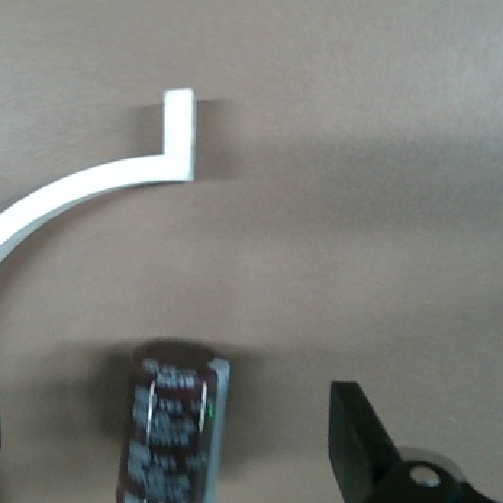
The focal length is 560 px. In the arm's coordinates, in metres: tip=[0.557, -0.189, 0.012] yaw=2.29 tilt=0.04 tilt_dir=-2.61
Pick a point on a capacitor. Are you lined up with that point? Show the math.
Capacitor: at (173, 435)
Where the gripper would land: (163, 411)
Error right in the image ≈ 0.002 m
Error up in the image ≈ -0.003 m
Image right, in the arm's axes = (cos(yaw), sin(yaw)) = (cos(2.29), sin(2.29)) = (-0.659, 0.752)
Image up, in the arm's axes = (-sin(yaw), cos(yaw)) = (-0.752, -0.659)
Move = error right × image right + error up × image up = 0.002 × (-0.659, 0.752) + (-0.003) × (-0.752, -0.659) = (0.001, 0.003) m
Target = tip + move = (0.557, -0.189) + (0.001, 0.003) = (0.558, -0.186) m
Length of the move = √(0.001² + 0.003²) = 0.003 m
Lined up (within 0.02 m)? 0.003 < 0.02, so yes
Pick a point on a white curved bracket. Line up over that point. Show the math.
White curved bracket: at (21, 238)
Where the gripper would land: (163, 411)
Error right in the image ≈ -0.044 m
Error up in the image ≈ 0.050 m
Image right, in the arm's axes = (cos(yaw), sin(yaw)) = (cos(2.29), sin(2.29)) = (-0.659, 0.752)
Image up, in the arm's axes = (-sin(yaw), cos(yaw)) = (-0.752, -0.659)
Move = error right × image right + error up × image up = -0.044 × (-0.659, 0.752) + 0.050 × (-0.752, -0.659) = (-0.009, -0.066) m
Target = tip + move = (0.557, -0.189) + (-0.009, -0.066) = (0.548, -0.255) m
Length of the move = √((-0.009)² + (-0.066)²) = 0.067 m
Lined up to begin with (within 0.02 m)? 0.067 ≥ 0.02, so no
